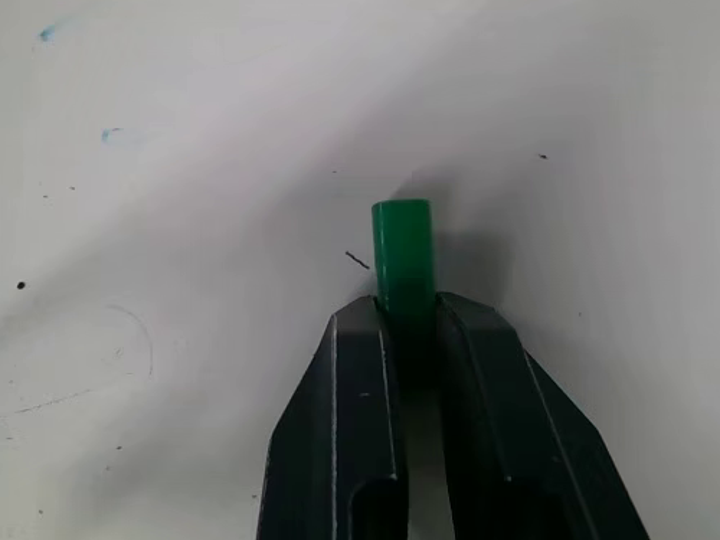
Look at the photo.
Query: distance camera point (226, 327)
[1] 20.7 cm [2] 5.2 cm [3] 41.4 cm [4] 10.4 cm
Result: 4
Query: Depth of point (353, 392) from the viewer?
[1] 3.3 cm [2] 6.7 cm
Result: 2
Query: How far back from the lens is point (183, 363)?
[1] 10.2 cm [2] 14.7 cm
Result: 1
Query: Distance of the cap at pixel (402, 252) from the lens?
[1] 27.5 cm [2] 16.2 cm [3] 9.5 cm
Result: 3
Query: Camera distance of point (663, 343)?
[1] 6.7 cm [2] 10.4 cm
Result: 2
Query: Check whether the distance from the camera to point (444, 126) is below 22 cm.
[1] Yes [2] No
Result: 1
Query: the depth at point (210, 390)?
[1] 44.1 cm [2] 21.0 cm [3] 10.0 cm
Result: 3
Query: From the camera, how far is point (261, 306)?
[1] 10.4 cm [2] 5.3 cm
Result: 1
